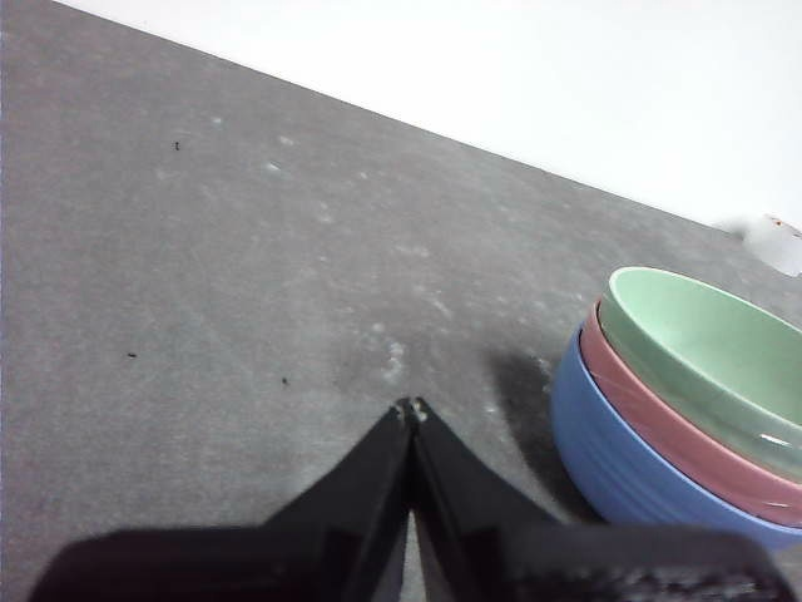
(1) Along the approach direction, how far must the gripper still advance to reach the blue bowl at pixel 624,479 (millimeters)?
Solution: Close to 102 millimeters.
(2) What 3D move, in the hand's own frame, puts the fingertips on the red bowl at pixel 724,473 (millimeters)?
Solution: Move 130 millimeters right, 78 millimeters down and 83 millimeters forward.
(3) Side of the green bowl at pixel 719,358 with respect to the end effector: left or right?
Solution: From what I can see, right.
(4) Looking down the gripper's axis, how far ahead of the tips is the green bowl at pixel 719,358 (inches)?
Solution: 8.1 inches from the fingertips.
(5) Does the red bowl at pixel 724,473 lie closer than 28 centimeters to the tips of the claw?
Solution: yes
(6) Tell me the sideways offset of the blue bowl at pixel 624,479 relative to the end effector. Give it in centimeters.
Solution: Close to 9.8 centimeters right.
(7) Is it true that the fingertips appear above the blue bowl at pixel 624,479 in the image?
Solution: Yes.
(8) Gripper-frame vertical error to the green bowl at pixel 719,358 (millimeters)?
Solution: It's 86 millimeters down.
